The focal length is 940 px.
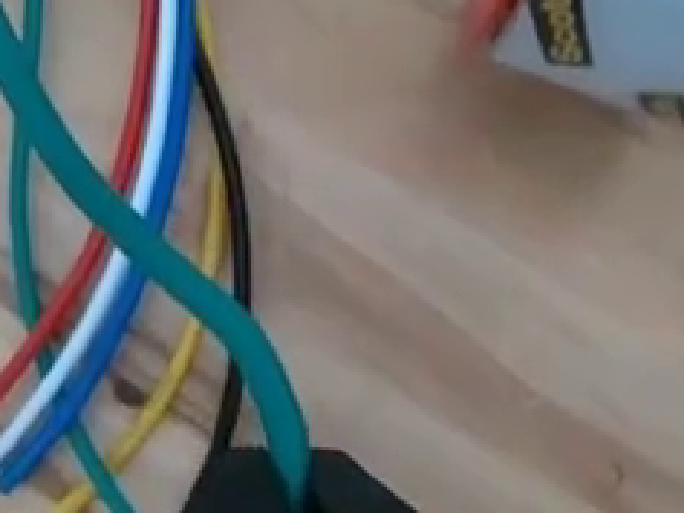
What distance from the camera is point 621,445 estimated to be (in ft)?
0.80

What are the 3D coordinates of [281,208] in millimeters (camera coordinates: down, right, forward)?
(-12, -16, 244)

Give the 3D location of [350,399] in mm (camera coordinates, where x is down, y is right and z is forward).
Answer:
(36, 2, 237)

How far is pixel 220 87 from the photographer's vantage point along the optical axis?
248mm

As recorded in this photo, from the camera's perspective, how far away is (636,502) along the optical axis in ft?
0.79

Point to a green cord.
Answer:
[47,139]

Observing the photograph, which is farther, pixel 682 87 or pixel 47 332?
pixel 47 332

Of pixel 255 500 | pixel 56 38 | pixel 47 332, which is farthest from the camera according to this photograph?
pixel 56 38

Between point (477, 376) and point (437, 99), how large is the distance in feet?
0.24

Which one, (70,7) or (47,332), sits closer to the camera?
(47,332)

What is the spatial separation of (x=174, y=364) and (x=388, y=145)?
8.0cm

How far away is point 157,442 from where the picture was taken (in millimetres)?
229

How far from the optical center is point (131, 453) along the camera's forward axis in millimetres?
227

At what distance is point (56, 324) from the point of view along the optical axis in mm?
225

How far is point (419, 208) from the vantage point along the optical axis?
0.815 feet

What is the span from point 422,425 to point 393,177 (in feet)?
0.21

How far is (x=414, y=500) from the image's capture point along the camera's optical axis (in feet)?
0.77

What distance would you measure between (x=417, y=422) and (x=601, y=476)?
0.157 ft
